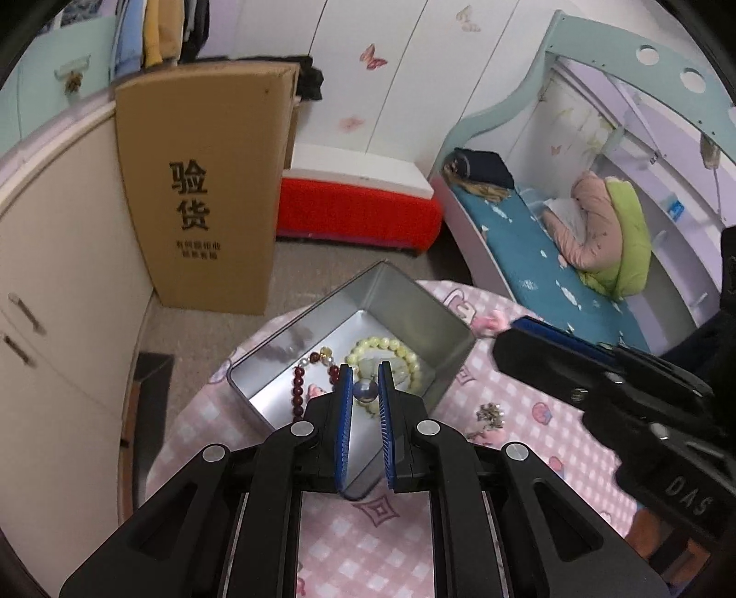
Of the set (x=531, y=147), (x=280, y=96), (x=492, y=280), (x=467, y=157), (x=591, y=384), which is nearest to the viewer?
(x=591, y=384)

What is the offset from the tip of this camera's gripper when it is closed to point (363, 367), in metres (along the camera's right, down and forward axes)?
(0.001, 0.013, 0.091)

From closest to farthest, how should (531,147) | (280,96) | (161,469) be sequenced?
1. (161,469)
2. (280,96)
3. (531,147)

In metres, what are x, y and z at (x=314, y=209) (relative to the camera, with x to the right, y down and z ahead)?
(-0.201, -0.400, 1.120)

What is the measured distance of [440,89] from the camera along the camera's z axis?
3.376 ft

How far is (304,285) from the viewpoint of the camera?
117.9 centimetres

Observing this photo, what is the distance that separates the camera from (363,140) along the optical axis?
1.232m

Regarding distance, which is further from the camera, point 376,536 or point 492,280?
point 492,280

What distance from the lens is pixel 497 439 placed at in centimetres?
21.7

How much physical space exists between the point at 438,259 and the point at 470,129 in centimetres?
74.7

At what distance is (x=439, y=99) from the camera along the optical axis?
1068mm

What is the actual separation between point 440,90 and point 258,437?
4.855 feet

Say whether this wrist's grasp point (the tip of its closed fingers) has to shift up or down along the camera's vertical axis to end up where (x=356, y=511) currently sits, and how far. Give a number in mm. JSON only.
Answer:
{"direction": "down", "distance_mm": 105}

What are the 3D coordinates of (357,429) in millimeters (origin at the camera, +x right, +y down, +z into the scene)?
(-4, 90, 195)

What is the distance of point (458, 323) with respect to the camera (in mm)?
198

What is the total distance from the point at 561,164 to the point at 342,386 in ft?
6.755

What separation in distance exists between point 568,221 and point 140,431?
2.068 m

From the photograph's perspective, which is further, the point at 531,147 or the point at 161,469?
the point at 531,147

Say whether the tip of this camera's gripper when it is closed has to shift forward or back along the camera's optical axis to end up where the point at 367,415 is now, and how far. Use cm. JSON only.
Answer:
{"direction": "forward", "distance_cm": 7.3}

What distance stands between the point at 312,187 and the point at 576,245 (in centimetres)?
129.0

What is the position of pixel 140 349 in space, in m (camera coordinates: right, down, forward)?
(-0.803, 0.156, 0.789)

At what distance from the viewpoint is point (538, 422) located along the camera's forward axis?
23.7cm

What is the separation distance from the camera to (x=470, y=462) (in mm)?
62

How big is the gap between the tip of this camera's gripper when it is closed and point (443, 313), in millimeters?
99

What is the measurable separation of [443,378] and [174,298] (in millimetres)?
1043

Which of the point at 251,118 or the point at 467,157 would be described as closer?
the point at 251,118

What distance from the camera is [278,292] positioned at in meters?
1.126
